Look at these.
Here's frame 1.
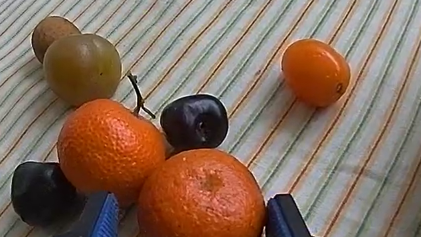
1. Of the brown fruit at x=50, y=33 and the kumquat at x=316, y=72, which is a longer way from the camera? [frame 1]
the brown fruit
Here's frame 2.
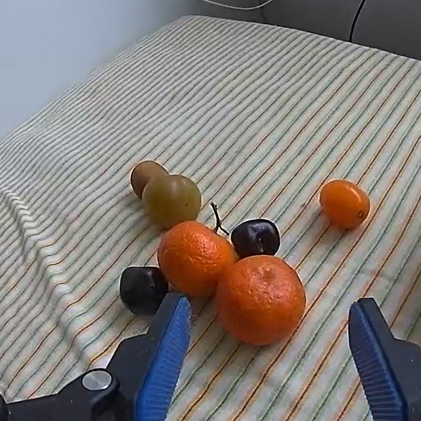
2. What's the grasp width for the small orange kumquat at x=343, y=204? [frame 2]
2.8 cm
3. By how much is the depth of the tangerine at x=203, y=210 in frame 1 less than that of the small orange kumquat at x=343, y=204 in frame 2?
9.2 cm
